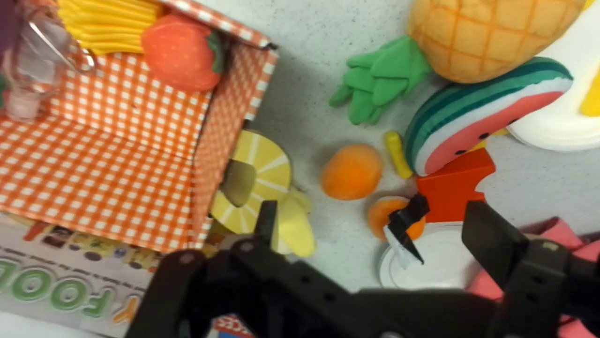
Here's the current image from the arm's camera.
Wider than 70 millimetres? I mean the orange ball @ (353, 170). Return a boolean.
False

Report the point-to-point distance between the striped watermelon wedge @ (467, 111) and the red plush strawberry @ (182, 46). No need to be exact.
Around 205 millimetres.

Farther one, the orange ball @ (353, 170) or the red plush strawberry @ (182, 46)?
The orange ball.

